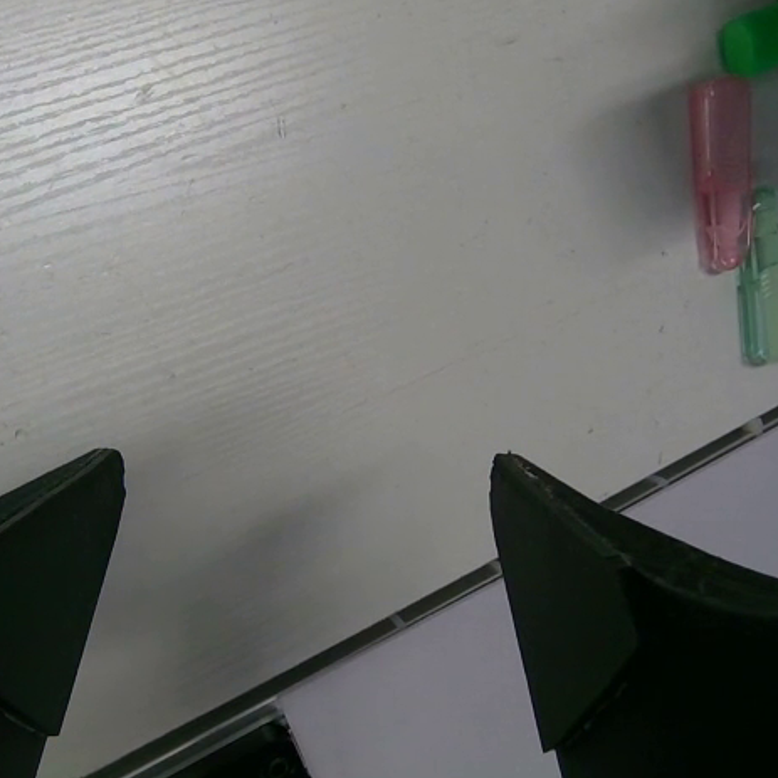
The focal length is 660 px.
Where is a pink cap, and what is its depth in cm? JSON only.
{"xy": [718, 101], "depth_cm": 28.9}
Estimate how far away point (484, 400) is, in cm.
28.4
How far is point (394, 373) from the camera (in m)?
0.269
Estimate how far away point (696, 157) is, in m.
0.299
